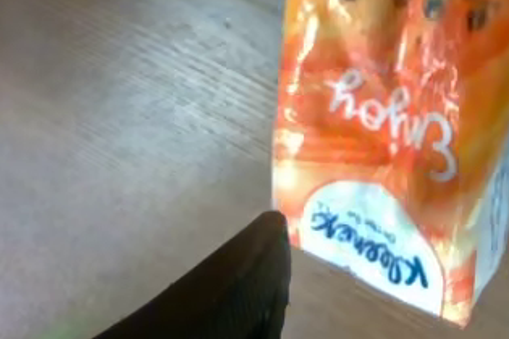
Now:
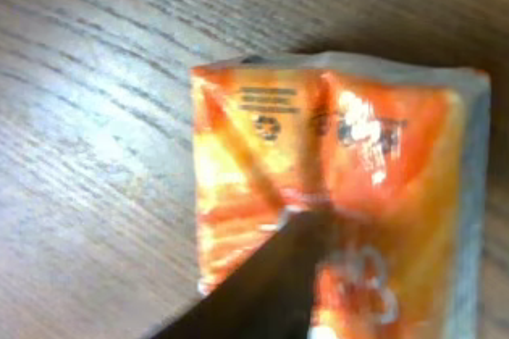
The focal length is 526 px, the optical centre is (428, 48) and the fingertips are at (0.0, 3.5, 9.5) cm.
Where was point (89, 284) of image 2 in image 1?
[210, 153]
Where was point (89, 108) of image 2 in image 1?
out of view
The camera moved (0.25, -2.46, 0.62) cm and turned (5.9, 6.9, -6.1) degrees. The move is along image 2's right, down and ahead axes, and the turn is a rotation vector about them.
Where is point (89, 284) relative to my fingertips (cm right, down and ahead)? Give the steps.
Match in image 1: (210, 153)
Lens distortion: small
Corrected for the turn = (210, 153) rotated by (-5.9, -6.9, 6.1) degrees = (111, 189)
Disparity in y = 189 - 284 = -95 px
Pixels from centre = 189 - 48 = 141 px
Depth = (focal length * move down - pixels from centre * move ahead) / disparity = (526 * (-2.46) - 141 * 0.62) / (-95) = (-1293.96 - 87.42) / (-95) = -1381.38 / (-95) = 14.5 cm
Right of the camera: about -9.5 cm
Down from the camera: about 6.6 cm
Offset = (right, down, depth) - fingertips = (-9.5, 6.6, 14.5) - (0.0, 3.5, 9.5) = (-9.5, 3.1, 5.0) cm
Between the fingers? no
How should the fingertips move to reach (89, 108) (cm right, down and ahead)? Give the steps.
Match in image 1: out of view, so can't triangulate
Depth by eye: about 13.4 cm
Right of the camera = (x - centre x) * depth / focal length = (89 - 428) * 13.4 / 526 = -8.6 cm
Down from the camera = (y - centre y) * depth / focal length = (108 - 48) * 13.4 / 526 = 1.5 cm
Offset = (right, down, depth) - fingertips = (-8.6, 1.5, 13.4) - (0.0, 3.5, 9.5) = (-8.6, -2.0, 3.9) cm
Between the fingers? no
